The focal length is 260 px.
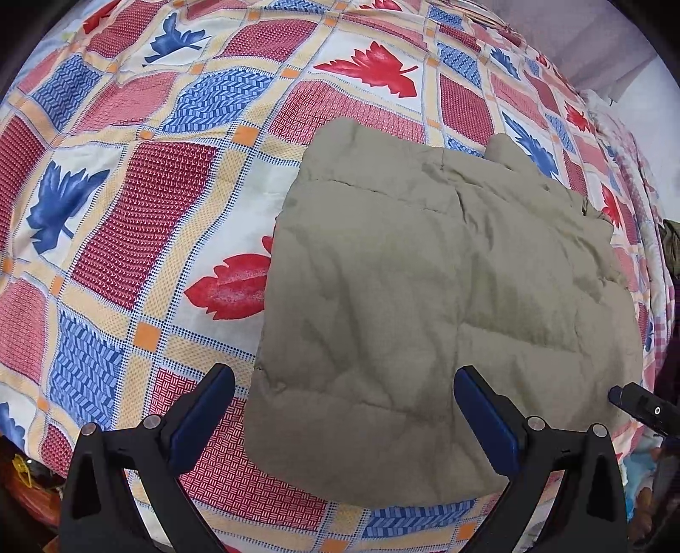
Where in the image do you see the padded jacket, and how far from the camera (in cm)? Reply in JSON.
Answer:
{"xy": [425, 306], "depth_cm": 13.1}

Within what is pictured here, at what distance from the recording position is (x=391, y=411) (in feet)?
0.40

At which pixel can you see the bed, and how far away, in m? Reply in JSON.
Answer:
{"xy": [178, 238], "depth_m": 0.161}

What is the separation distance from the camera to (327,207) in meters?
0.14

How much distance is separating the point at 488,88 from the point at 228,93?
44.2cm

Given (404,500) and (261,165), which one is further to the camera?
(261,165)

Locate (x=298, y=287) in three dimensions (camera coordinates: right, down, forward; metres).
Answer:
(-0.021, -0.001, 0.125)

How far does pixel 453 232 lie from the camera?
0.14 m

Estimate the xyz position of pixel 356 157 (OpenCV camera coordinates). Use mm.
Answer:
(10, -94, 170)

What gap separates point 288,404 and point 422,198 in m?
0.14

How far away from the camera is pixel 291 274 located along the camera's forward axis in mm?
126

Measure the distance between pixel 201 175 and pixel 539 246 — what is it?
0.27m

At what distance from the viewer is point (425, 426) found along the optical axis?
0.12m

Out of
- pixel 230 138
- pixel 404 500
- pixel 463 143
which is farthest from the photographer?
pixel 463 143

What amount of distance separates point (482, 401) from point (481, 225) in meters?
0.11

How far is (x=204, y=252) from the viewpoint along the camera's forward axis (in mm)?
164

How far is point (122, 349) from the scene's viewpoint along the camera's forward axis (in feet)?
0.43

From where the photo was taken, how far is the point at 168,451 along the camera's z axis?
53mm

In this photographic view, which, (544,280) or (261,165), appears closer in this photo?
(544,280)
